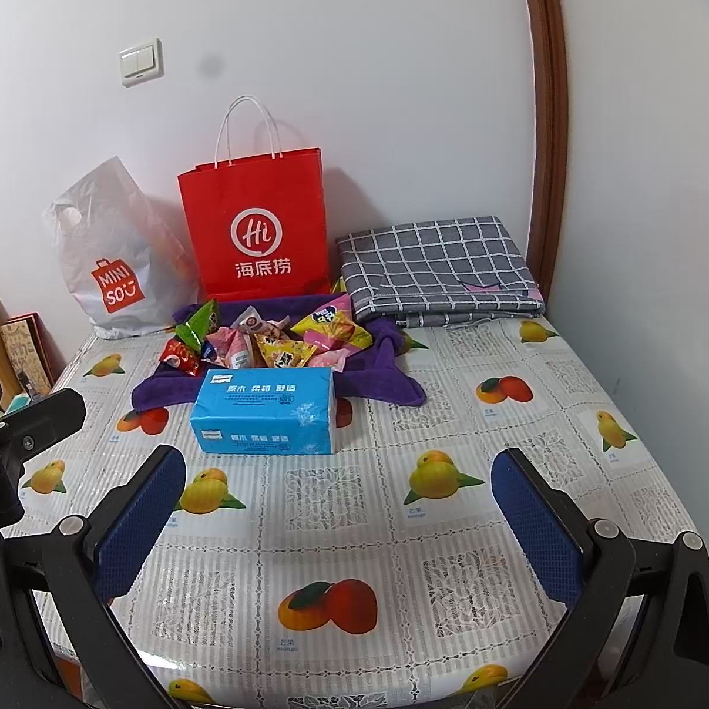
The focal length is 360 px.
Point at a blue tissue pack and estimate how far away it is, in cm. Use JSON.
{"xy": [245, 410], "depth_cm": 36.9}
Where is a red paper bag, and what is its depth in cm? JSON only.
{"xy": [255, 214], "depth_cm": 53.7}
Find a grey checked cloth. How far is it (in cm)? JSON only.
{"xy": [454, 269], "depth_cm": 62.7}
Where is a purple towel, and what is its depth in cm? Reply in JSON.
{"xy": [372, 376], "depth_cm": 44.2}
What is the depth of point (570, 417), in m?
0.386
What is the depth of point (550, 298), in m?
0.742
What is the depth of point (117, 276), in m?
0.542
